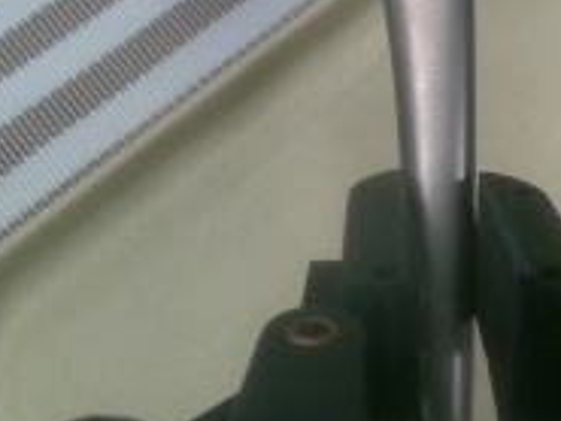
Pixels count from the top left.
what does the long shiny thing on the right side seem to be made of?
it seems to be made of metal.
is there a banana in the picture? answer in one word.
no
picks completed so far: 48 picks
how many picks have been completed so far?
48 picks have been completed so far.
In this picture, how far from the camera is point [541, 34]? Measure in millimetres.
165mm, roughly.
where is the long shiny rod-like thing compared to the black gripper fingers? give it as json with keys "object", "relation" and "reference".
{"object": "long shiny rod-like thing", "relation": "between", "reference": "black gripper fingers"}
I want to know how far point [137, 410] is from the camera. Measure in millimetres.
About 157mm from the camera.
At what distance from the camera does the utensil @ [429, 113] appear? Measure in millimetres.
89mm from the camera.
